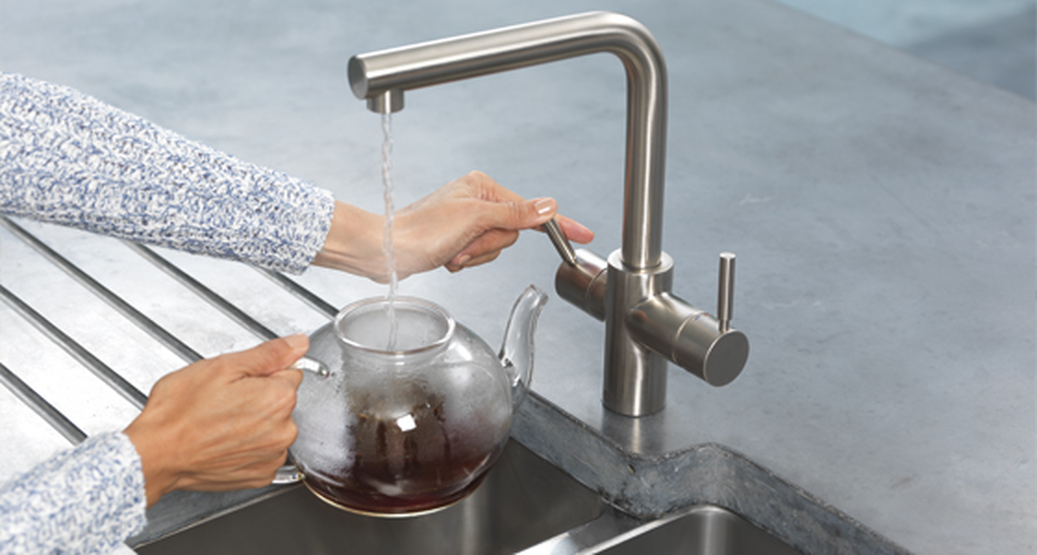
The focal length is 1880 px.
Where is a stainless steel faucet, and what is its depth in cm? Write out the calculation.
Position in the image: (641, 250)
Edge pixels: (489, 32), (712, 383)
Size in pixels = √((712 - 489)² + (383 - 32)²) = 416 px
Actual size ≈ 30.0 cm
Distance = focal length × actual size / size in pixels = 1880 × 30.0 / 416 = 135.6 cm
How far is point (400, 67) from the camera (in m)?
1.197
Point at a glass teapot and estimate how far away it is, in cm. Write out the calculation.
Position in the image: (408, 404)
Edge pixels: (300, 472), (545, 302)
Size in pixels = √((545 - 300)² + (472 - 302)²) = 298 px
Actual size ≈ 20.0 cm
Distance = focal length × actual size / size in pixels = 1880 × 20.0 / 298 = 126.2 cm
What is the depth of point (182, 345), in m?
1.555
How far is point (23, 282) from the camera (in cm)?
166.0
